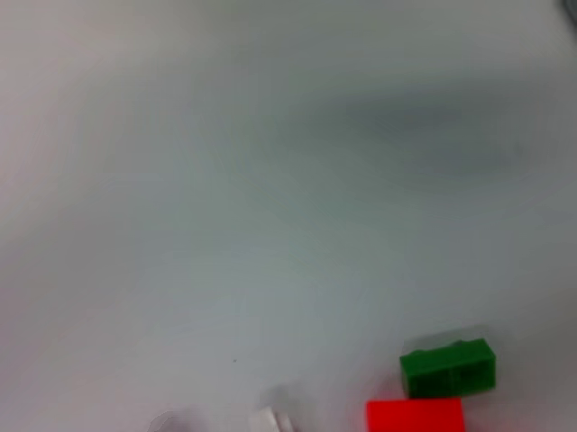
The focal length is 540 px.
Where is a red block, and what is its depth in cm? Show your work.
Position in the image: (415, 417)
Opposite edges: (365, 414), (463, 414)
Span in pixels = 463 - 365 = 98 px
Actual span ~ 3.2 cm
Depth = focal length * actual span / span in pixels = 540 * 3.2 / 98 = 17.6 cm
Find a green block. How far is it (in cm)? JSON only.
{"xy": [448, 367], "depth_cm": 18.7}
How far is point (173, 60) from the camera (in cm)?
27.2
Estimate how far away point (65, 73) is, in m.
0.273
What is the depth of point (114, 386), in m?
0.206
